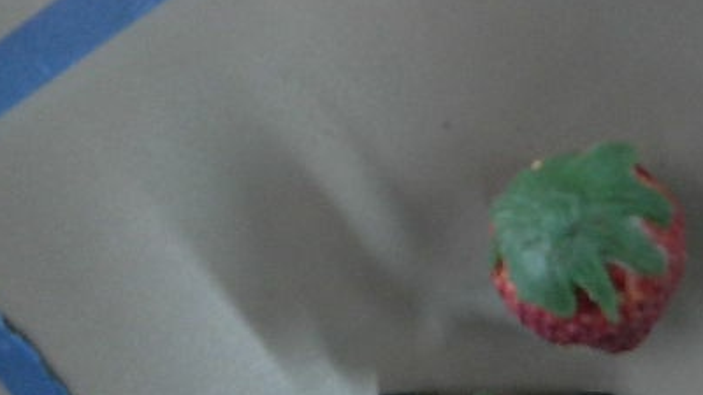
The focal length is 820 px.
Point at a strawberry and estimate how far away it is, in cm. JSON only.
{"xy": [591, 241], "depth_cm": 11.9}
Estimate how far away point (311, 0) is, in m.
0.14
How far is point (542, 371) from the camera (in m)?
0.15
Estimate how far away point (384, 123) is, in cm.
14.0
